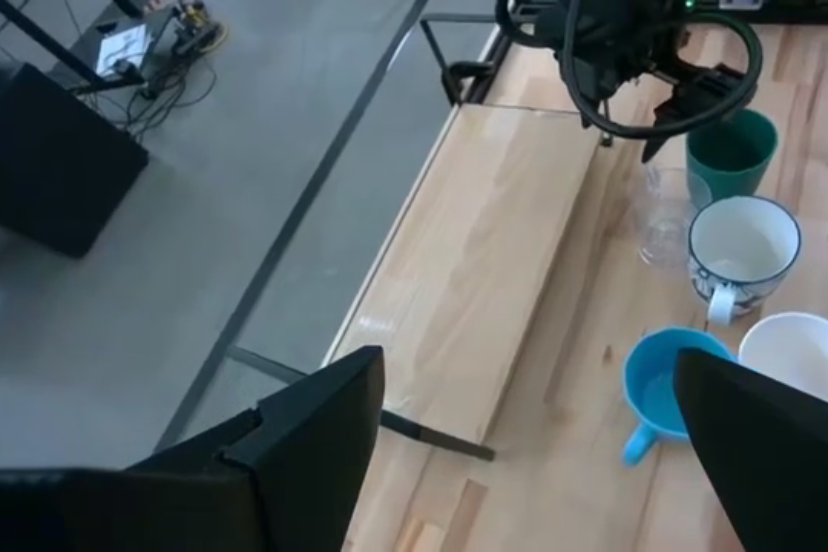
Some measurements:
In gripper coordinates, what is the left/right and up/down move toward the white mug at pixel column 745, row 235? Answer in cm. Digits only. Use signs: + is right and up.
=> (21.2, -5.3)
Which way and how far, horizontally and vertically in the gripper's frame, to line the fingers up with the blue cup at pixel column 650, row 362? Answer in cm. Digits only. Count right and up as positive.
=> (13.6, -16.4)
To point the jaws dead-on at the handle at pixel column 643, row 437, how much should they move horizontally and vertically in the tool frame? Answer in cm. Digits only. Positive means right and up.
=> (11.2, -19.2)
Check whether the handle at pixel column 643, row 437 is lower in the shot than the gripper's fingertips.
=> yes
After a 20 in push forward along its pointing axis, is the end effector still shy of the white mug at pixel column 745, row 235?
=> no
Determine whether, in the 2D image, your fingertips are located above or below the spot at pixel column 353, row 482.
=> above
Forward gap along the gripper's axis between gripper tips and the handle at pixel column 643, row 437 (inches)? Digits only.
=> 8.9
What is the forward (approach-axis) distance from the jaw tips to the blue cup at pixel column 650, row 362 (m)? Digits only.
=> 0.293
